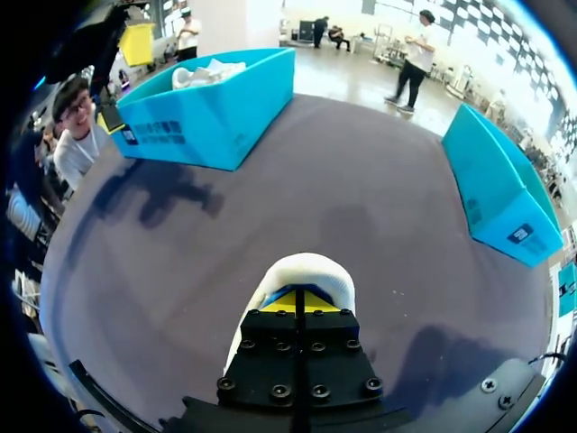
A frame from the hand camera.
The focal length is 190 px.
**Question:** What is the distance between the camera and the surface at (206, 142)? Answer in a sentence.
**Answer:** Seen from the camera, the surface at (206, 142) lies at a depth of 22.4 cm.

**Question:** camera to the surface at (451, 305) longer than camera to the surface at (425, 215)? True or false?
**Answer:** False.

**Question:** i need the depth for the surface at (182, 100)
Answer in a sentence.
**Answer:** From the lens, the surface at (182, 100) is about 16.6 cm away.

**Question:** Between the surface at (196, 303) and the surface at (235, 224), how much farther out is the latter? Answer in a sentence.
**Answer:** The extra depth of the surface at (235, 224) over the surface at (196, 303) is 5.1 cm.

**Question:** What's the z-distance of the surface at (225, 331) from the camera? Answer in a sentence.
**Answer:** The distance between the lens and the surface at (225, 331) is 16.1 cm.

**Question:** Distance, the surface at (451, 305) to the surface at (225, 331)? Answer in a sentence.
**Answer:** Going straight from the surface at (451, 305) to the surface at (225, 331) covers 27.9 cm.

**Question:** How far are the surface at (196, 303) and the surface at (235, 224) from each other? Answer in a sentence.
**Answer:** The vector from the surface at (196, 303) to the surface at (235, 224) has a length of 10.7 cm.

